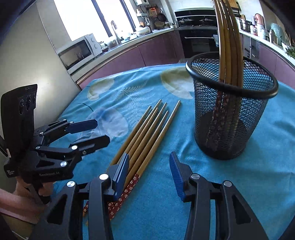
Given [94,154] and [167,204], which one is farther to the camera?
[94,154]

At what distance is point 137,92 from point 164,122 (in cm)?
12.8

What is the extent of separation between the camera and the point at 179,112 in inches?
7.18

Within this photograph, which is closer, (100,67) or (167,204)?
(167,204)

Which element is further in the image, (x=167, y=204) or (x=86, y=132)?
(x=86, y=132)

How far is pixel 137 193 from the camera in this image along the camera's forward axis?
0.393ft

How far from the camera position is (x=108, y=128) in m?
0.21

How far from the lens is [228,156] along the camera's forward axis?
0.10 metres

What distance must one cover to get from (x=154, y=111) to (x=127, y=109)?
64mm

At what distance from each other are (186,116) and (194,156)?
0.07 m

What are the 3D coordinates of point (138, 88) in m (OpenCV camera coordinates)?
(-0.024, -0.100, 0.273)

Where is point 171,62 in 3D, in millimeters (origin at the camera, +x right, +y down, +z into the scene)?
(417, -1141, 1720)

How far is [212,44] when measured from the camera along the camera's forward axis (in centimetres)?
143.5

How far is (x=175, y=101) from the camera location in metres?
0.20

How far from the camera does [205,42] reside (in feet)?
4.89

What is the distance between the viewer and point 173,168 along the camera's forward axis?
101 millimetres

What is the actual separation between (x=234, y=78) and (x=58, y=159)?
0.21m
